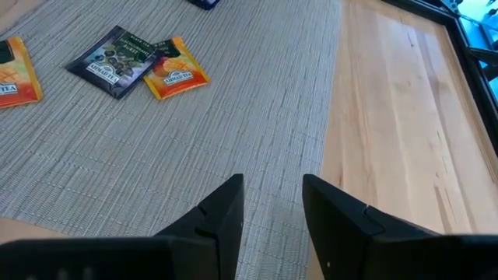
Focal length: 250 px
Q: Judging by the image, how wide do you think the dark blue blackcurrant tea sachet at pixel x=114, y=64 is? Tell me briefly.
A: 6.3 centimeters
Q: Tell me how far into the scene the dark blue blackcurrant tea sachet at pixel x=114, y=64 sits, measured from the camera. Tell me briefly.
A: Somewhere near 26.8 centimeters.
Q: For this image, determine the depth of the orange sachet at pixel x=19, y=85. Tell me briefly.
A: Close to 22.9 centimeters.
